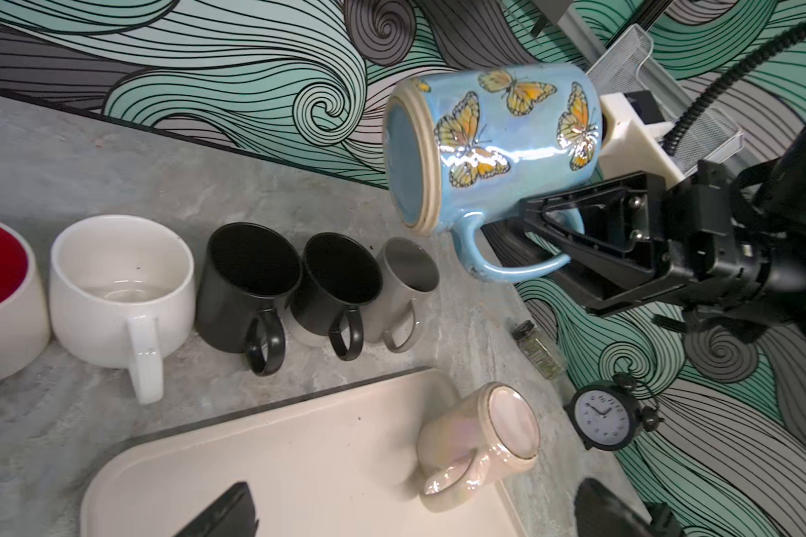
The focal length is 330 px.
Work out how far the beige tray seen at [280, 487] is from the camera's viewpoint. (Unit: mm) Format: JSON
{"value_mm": 296}
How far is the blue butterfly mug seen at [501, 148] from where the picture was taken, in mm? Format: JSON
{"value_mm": 180}
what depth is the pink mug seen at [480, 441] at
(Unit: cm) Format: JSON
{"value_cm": 31.8}
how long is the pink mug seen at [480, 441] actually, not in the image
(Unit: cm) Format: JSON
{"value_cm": 13.9}
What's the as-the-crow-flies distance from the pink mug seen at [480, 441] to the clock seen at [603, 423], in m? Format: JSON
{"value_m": 0.371}
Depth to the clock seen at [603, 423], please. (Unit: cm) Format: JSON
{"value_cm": 57.1}
